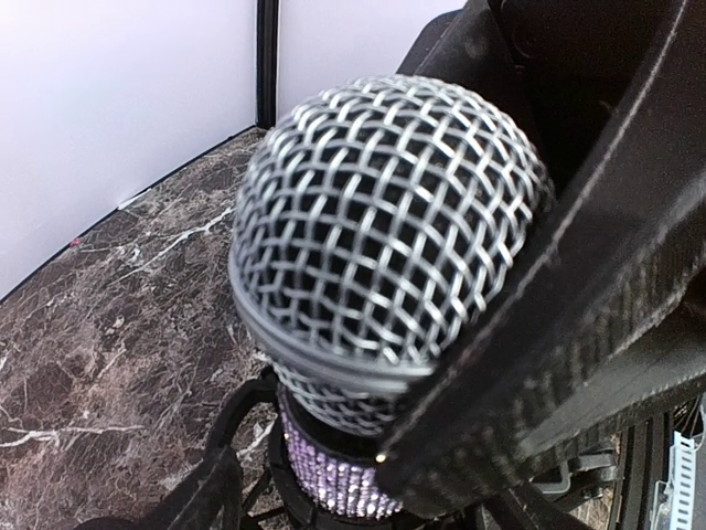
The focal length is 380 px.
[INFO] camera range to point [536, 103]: 3.0 inches
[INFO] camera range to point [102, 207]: 19.2 inches
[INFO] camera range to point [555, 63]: 2.6 inches
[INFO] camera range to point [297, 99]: 27.9 inches
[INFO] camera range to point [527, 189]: 1.4 inches
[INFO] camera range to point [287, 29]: 24.3 inches
